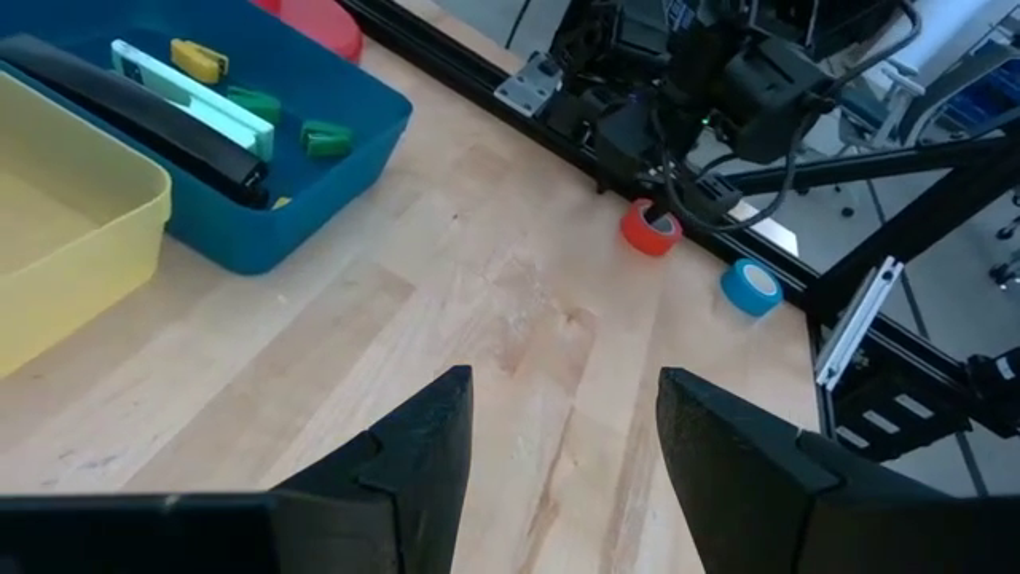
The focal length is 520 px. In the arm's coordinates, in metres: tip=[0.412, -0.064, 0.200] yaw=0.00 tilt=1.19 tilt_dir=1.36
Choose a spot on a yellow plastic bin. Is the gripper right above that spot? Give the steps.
Yellow plastic bin: at (83, 188)
Where the gripper would land: below the image
Gap right in the image ~ -0.199 m
Gap up in the image ~ 0.187 m
Image right, in the arm's axes = (cos(yaw), sin(yaw)) = (cos(0.00), sin(0.00)) = (1.000, 0.000)
Image up, in the arm's axes = (-sin(yaw), cos(yaw)) = (0.000, 1.000)
Move = gap right * image right + gap up * image up = -0.199 * (1.000, 0.000) + 0.187 * (0.000, 1.000) = (-0.199, 0.187) m
Target = tip + move = (0.412, -0.064) + (-0.199, 0.187) = (0.213, 0.123) m
Length of the move = sqrt((-0.199)**2 + 0.187**2) = 0.273 m
Lined up (within 0.02 m)? 0.273 >= 0.02, so no
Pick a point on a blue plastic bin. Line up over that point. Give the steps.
Blue plastic bin: at (246, 238)
Where the gripper would land: below the image
Gap right in the image ~ -0.105 m
Gap up in the image ~ 0.168 m
Image right, in the arm's axes = (cos(yaw), sin(yaw)) = (cos(0.00), sin(0.00)) = (1.000, 0.000)
Image up, in the arm's axes = (-sin(yaw), cos(yaw)) = (0.000, 1.000)
Move = gap right * image right + gap up * image up = -0.105 * (1.000, 0.000) + 0.168 * (0.000, 1.000) = (-0.105, 0.168) m
Target = tip + move = (0.412, -0.064) + (-0.105, 0.168) = (0.307, 0.104) m
Length of the move = sqrt((-0.105)**2 + 0.168**2) = 0.198 m
Lined up already (within 0.02 m)? 0.198 >= 0.02, so no
